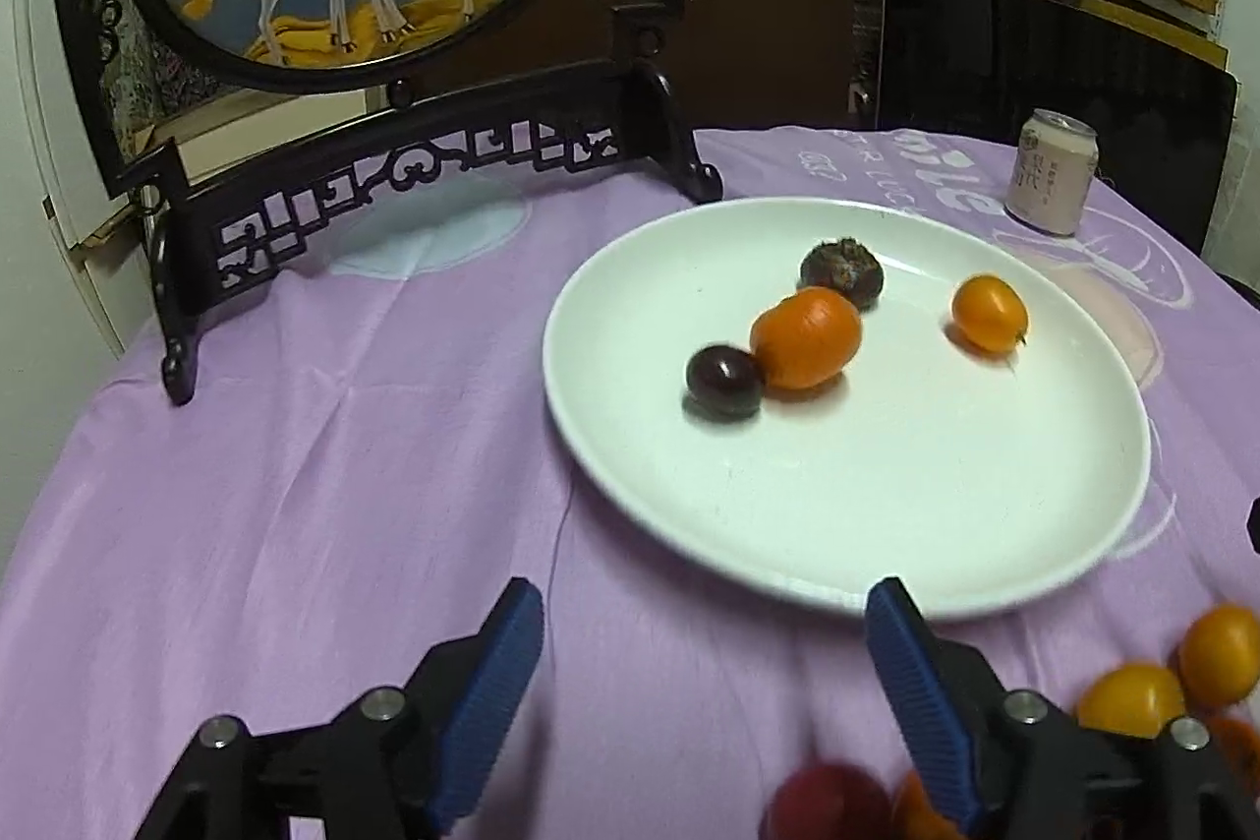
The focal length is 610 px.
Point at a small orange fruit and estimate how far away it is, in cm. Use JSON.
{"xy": [802, 339], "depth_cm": 22.5}
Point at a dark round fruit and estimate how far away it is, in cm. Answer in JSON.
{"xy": [726, 385], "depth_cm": 22.4}
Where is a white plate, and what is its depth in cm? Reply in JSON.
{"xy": [983, 482], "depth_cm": 21.6}
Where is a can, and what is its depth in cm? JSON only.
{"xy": [1059, 153], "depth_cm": 35.6}
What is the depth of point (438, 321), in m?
0.301
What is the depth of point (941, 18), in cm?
81.4
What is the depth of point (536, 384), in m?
0.261
